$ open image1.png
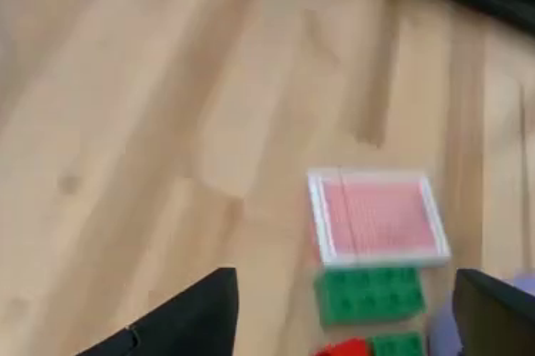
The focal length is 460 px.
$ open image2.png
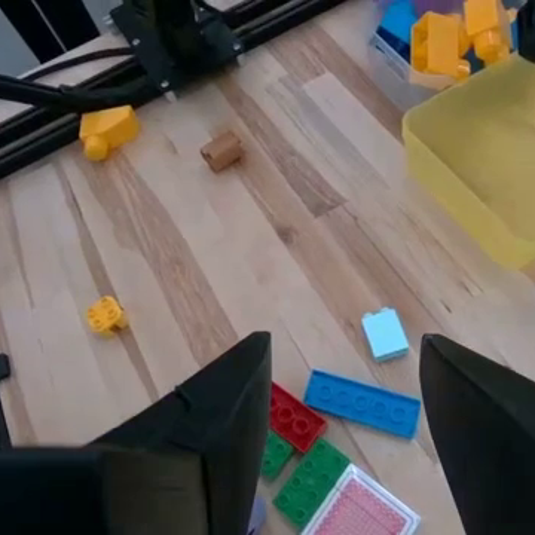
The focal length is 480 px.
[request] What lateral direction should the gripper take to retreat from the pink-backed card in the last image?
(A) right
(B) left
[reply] B
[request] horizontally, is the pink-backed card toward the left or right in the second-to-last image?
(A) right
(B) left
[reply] A
